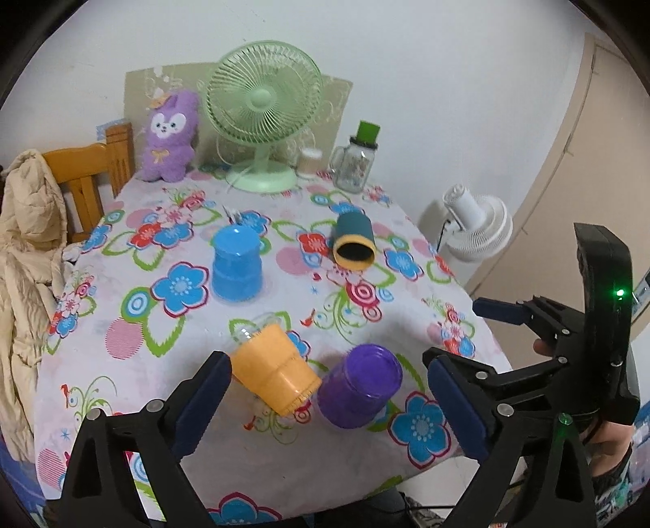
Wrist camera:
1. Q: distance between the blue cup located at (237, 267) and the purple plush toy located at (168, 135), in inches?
approximately 16.4 in
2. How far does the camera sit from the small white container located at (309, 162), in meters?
approximately 0.581 m
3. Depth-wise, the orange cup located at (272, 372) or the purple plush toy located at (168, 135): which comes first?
the orange cup
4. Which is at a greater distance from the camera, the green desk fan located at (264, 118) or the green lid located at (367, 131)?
the green lid
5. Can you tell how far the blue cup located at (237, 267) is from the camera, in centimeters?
approximately 26.1 cm
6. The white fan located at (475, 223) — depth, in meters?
approximately 0.741 m
